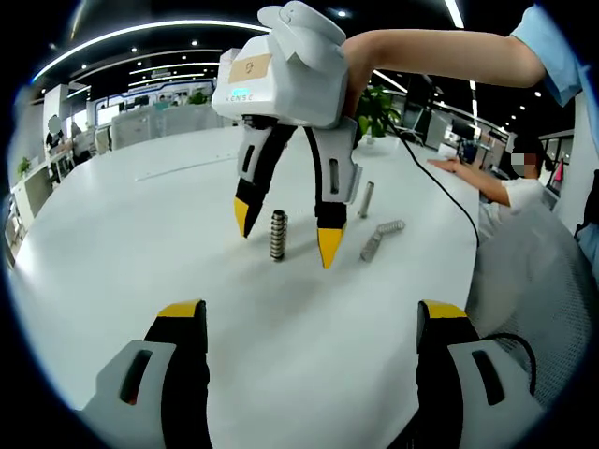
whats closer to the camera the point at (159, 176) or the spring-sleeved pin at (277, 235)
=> the spring-sleeved pin at (277, 235)
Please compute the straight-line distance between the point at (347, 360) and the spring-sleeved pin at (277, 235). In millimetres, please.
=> 128 mm
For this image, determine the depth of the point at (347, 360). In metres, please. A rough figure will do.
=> 0.12 m
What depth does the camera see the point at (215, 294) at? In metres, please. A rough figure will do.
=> 0.16 m
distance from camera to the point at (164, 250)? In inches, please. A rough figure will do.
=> 7 in
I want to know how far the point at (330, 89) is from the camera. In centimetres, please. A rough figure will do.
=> 9 cm
